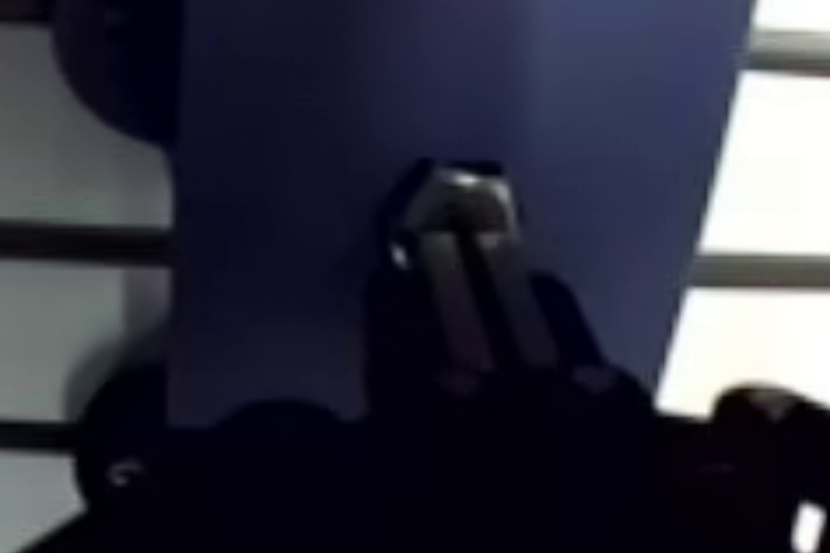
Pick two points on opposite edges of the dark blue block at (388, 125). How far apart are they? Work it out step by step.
Actual size: about 7.3 cm
Opposite edges: (180, 121), (723, 134)
Size in the image = sqrt((723 - 180)^2 + (134 - 121)^2) = 543 px
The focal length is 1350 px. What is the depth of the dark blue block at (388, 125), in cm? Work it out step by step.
Depth = focal length * actual size / size in the image = 1350 * 7.3 / 543 = 18.1 cm
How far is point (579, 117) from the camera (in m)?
0.172
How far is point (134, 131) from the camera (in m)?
0.237
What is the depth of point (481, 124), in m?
0.172
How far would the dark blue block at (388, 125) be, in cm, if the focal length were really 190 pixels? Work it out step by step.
Depth = focal length * actual size / size in the image = 190 * 7.3 / 543 = 2.6 cm
